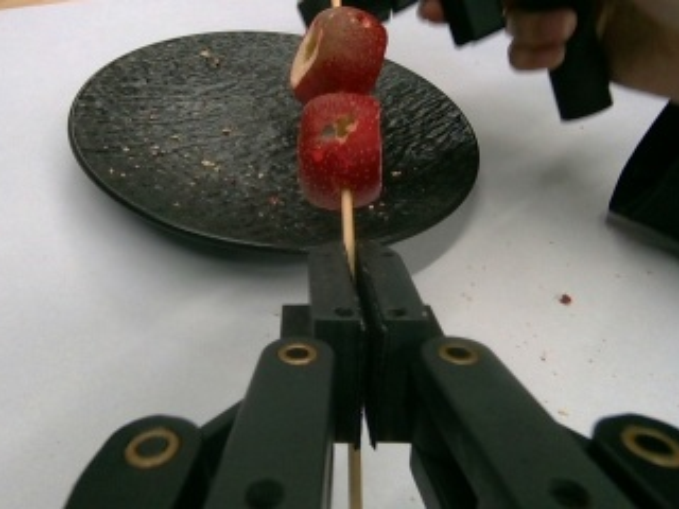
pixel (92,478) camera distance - 2.0 in
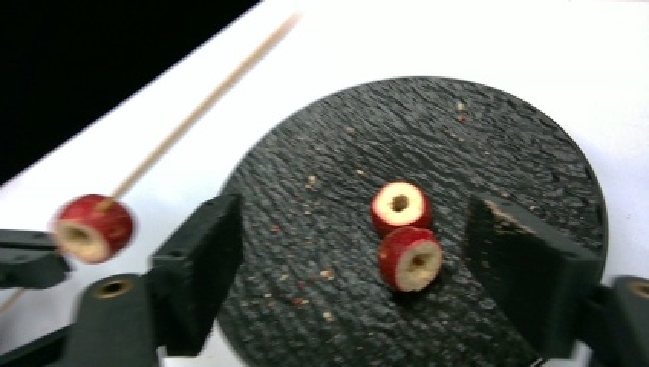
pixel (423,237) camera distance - 5.8 in
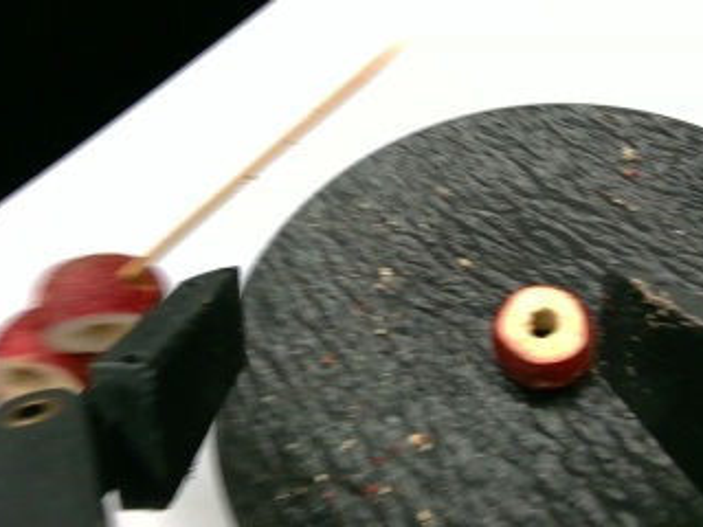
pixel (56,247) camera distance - 13.4 in
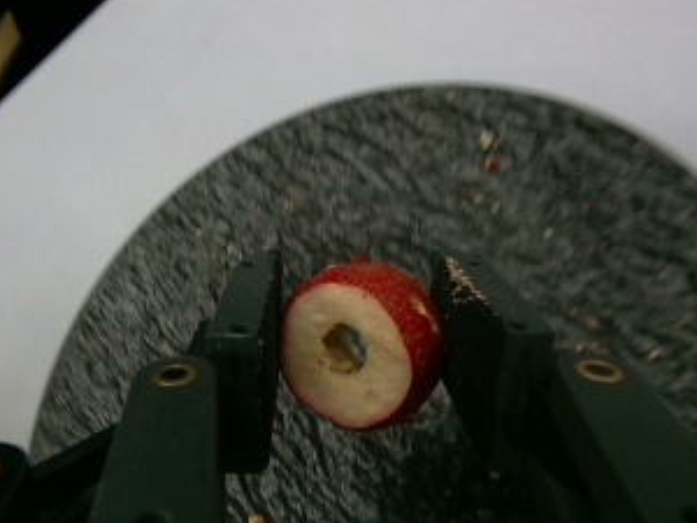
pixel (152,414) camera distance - 2.3 in
